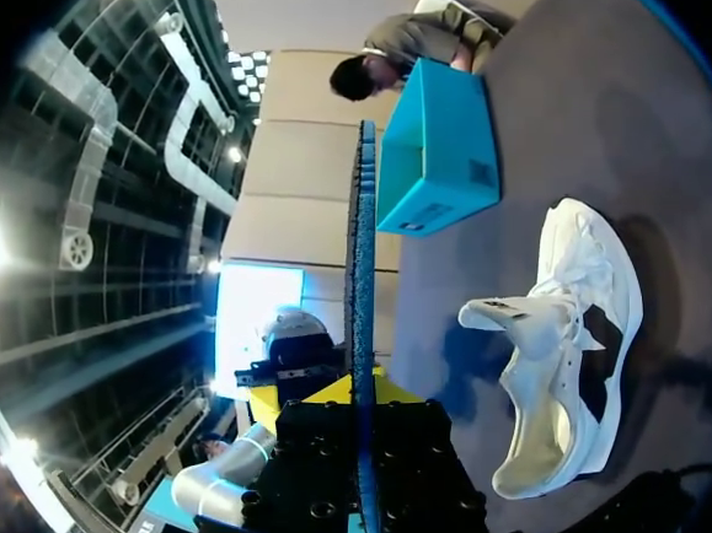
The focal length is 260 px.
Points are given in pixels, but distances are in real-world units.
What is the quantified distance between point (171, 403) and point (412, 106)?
6668mm

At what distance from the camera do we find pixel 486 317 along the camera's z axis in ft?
0.499

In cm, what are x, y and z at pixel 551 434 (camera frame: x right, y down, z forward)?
(19.5, 16.5, 16.1)

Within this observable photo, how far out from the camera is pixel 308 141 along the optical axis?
2.226 m

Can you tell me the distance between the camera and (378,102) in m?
2.183

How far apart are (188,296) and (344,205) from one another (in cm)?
500.6

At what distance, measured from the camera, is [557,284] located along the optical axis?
164 millimetres

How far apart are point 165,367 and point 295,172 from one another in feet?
16.920

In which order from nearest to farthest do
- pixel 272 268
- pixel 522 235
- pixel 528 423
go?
1. pixel 528 423
2. pixel 522 235
3. pixel 272 268

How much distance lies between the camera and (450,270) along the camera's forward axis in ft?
1.772

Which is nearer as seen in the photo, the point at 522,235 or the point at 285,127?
the point at 522,235

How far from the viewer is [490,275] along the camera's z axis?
1.288ft

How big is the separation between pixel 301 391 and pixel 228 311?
1760 mm

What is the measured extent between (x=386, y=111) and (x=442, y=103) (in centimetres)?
225.0

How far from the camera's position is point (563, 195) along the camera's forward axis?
0.234 metres

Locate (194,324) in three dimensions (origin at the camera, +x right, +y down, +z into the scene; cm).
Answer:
(-398.2, 137.6, 538.4)

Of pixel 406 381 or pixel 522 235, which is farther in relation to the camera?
pixel 406 381

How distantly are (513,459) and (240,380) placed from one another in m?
0.264

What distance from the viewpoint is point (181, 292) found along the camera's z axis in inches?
194.54

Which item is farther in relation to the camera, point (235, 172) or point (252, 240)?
point (235, 172)

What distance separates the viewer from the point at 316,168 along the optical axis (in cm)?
221.6

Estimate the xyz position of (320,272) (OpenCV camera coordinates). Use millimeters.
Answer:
(-269, 41, 1949)

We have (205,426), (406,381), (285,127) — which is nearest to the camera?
(406,381)
